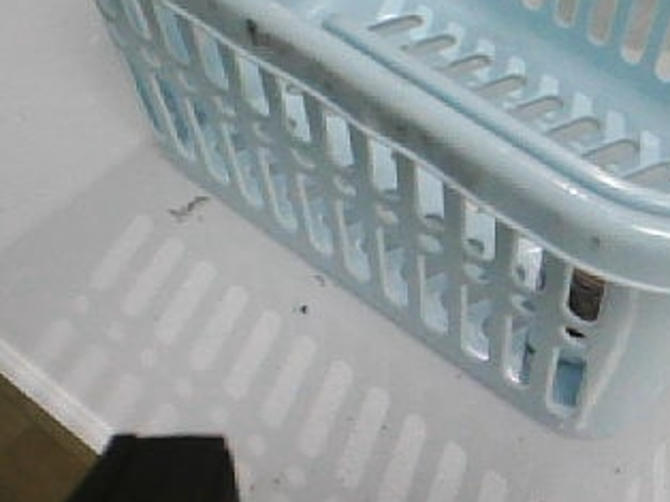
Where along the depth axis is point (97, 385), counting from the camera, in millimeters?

I'd estimate 427 millimeters.

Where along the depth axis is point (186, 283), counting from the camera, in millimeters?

I'd estimate 453 millimeters.

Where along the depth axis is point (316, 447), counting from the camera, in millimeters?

I'd estimate 407 millimeters.

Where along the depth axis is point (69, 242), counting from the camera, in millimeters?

I'd estimate 467 millimeters.

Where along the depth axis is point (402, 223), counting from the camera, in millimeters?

I'd estimate 347 millimeters.

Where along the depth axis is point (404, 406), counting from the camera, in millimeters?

I'd estimate 415 millimeters.

